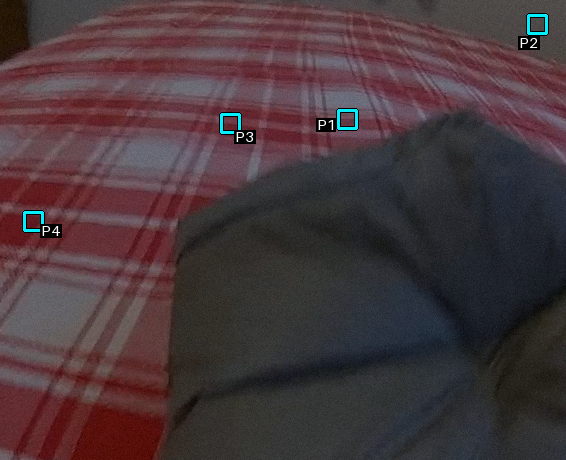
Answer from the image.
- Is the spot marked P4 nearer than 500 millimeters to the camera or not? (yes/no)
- Yes
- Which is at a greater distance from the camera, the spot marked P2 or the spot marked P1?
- The spot marked P2
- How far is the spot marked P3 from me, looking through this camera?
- 405 millimeters
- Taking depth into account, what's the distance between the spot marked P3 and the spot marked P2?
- 1981 millimeters
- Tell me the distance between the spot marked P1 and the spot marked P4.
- 286 millimeters
